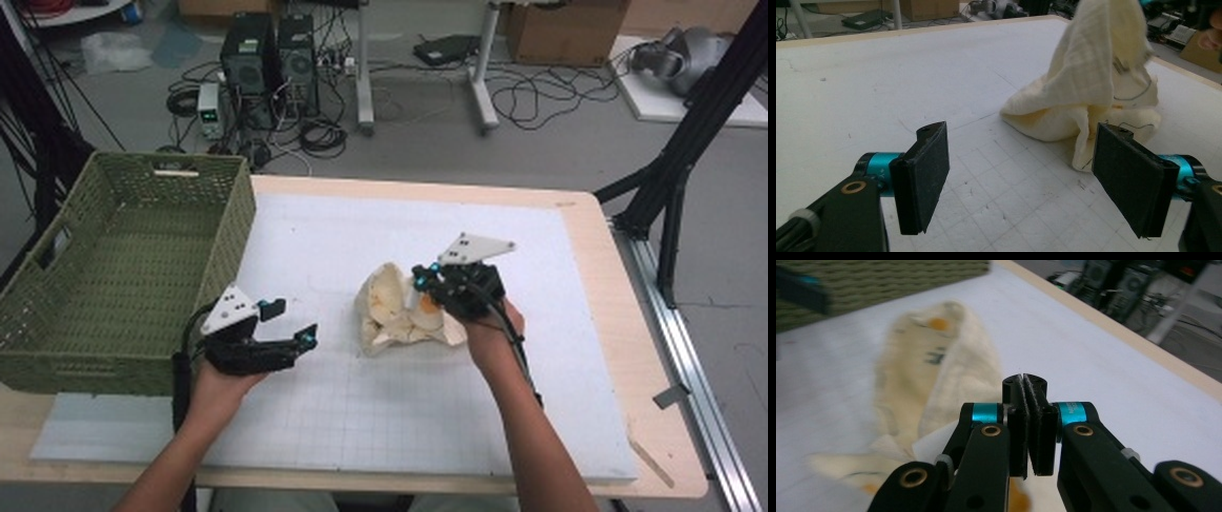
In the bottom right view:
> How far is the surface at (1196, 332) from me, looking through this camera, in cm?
The estimated depth of the surface at (1196, 332) from the camera is 157.9 centimetres.
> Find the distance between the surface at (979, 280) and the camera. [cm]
Relative to the camera, the surface at (979, 280) sits at a depth of 40.4 centimetres.
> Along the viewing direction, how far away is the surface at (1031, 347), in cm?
In this image, the depth of the surface at (1031, 347) is roughly 30.0 centimetres.
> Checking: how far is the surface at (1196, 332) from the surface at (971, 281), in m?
Going straight from the surface at (1196, 332) to the surface at (971, 281) covers 1.863 metres.
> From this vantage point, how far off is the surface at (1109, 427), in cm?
The distance from the camera to the surface at (1109, 427) is 23.3 centimetres.
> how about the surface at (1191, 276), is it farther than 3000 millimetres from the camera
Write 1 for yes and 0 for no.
0
